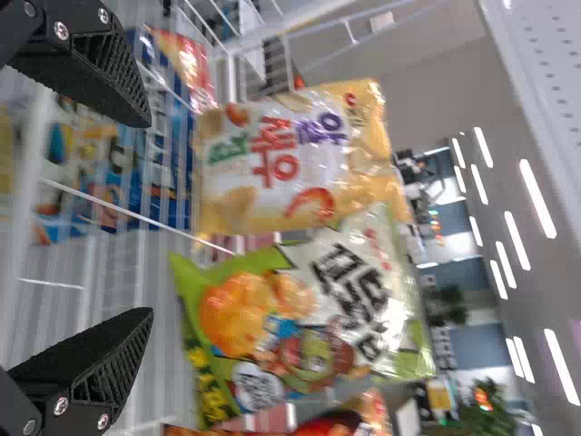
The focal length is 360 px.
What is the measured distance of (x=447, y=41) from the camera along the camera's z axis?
167.5 cm

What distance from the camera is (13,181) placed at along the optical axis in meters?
0.418

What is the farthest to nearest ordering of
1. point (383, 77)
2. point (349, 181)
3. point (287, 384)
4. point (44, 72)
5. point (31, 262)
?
point (383, 77) → point (31, 262) → point (349, 181) → point (287, 384) → point (44, 72)

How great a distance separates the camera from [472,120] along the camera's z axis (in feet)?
7.041

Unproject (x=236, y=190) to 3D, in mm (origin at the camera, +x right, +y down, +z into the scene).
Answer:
(-59, -26, 364)

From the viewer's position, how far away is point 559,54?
0.357 meters

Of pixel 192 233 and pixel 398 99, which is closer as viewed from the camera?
pixel 192 233

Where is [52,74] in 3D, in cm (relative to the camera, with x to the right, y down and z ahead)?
(-7.4, -4.4, 10.9)

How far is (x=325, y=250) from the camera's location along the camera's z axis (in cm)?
33.2

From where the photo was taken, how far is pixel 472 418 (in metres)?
5.985

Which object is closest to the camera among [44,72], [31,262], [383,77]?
[44,72]

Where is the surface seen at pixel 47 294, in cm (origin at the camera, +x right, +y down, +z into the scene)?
(-34.2, 11.0, 49.2)

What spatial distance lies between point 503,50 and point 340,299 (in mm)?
317

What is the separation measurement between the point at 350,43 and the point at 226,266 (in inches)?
71.71

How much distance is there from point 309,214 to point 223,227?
91 millimetres

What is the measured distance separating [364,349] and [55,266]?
1.471 feet

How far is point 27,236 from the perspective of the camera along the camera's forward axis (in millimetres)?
218

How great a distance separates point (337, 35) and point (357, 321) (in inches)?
74.08

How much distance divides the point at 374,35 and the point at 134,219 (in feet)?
5.667

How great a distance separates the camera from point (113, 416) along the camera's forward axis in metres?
0.115

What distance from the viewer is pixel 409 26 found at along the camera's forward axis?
68.83 inches

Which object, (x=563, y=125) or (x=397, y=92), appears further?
(x=397, y=92)

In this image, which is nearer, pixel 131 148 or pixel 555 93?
pixel 555 93
